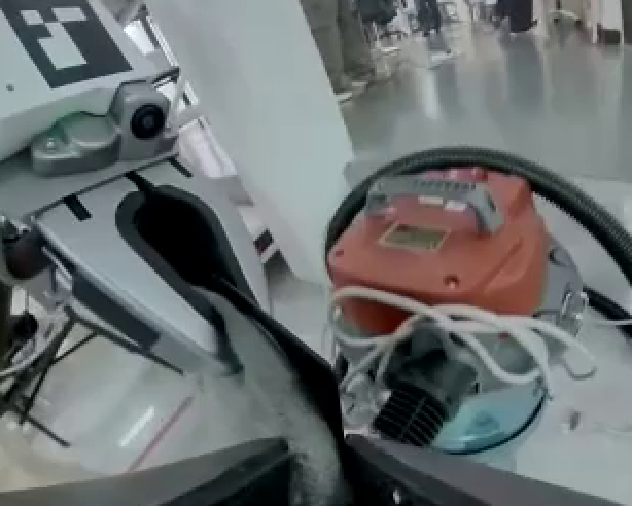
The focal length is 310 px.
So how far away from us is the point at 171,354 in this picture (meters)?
0.113 meters
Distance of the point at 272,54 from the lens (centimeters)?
66.4 centimeters
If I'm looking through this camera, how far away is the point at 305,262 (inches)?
38.3 inches
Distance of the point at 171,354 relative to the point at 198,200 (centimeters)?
8.5 centimeters
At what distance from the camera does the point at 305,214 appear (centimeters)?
87.4 centimeters
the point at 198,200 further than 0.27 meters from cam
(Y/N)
N
